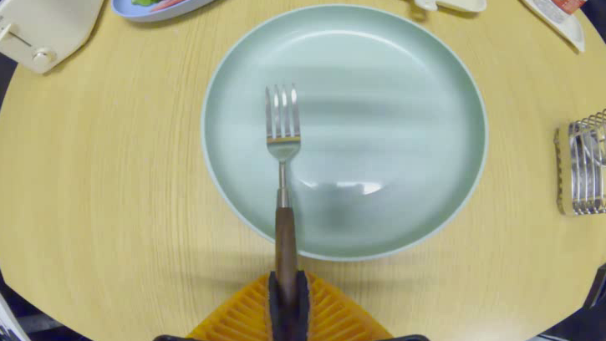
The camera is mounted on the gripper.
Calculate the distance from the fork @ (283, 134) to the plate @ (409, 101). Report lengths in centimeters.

Approximately 10.0 cm

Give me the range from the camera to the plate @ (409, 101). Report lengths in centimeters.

Approximately 18.8 cm

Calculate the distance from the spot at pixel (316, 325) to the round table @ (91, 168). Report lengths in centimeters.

Approximately 24.0 cm

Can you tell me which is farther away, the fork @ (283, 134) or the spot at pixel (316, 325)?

The fork @ (283, 134)

